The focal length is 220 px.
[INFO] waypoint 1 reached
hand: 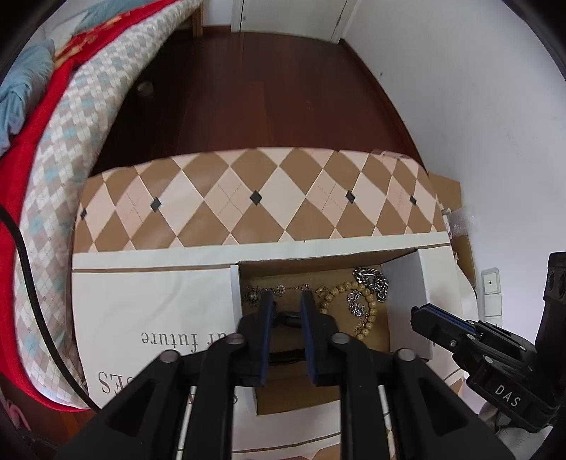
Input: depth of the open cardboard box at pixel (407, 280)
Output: approximately 20.5 centimetres
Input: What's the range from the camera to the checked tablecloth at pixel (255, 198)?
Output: approximately 24.5 centimetres
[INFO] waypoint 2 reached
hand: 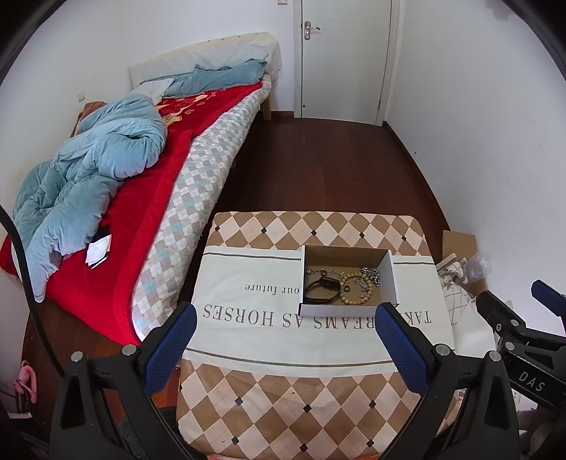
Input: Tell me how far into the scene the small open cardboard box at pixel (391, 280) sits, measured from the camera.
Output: approximately 37.7 centimetres
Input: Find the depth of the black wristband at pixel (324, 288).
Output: approximately 43.4 centimetres
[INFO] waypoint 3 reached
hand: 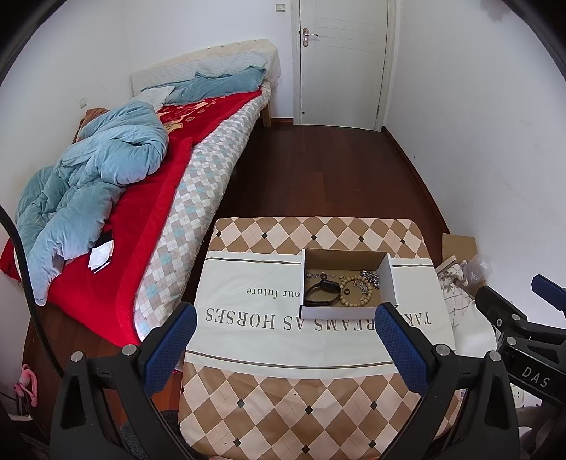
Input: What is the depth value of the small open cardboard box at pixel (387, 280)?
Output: approximately 39.7 centimetres
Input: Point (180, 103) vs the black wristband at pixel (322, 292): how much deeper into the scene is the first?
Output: approximately 96.5 centimetres
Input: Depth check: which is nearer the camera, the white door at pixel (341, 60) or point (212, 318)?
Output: point (212, 318)
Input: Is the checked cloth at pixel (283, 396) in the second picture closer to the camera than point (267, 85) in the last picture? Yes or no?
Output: yes
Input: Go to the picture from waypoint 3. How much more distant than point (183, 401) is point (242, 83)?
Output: approximately 106.6 centimetres
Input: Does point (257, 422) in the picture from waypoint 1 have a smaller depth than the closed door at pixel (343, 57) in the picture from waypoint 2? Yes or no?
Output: yes
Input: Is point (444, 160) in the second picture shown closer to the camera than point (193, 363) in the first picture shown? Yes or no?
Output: no
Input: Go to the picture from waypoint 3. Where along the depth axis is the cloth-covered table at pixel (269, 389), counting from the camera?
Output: approximately 32.0 centimetres
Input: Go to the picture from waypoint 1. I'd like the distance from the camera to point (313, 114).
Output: approximately 91.5 centimetres
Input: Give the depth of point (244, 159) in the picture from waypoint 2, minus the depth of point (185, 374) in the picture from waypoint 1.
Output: 144.5 centimetres
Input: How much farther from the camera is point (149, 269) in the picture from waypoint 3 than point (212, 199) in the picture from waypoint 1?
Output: 20.9 centimetres
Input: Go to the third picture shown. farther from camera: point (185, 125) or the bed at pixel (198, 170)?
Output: point (185, 125)
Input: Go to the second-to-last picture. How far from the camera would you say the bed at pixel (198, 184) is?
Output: approximately 63.6 centimetres
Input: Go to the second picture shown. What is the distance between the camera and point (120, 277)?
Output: approximately 38.7 centimetres
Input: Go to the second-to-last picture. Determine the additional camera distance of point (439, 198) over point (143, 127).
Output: approximately 52.8 centimetres
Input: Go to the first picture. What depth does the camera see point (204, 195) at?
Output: approximately 23.5 centimetres
